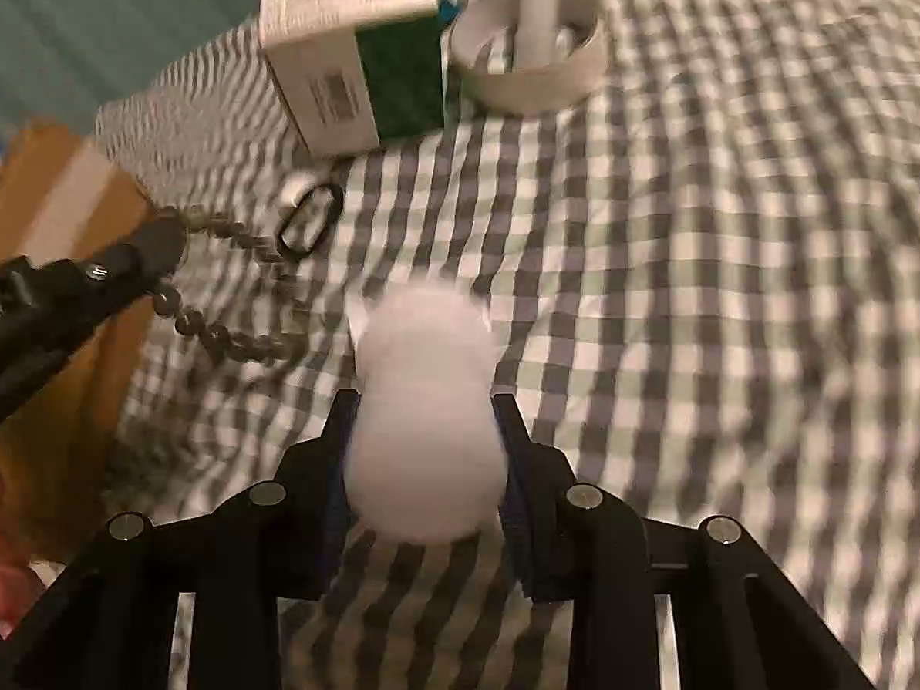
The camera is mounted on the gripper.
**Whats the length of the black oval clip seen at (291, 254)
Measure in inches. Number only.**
2.0

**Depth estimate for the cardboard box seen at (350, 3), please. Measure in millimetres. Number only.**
169

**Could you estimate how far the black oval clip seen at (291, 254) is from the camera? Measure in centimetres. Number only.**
24.8

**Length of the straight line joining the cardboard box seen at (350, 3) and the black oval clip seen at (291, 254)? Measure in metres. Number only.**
0.133

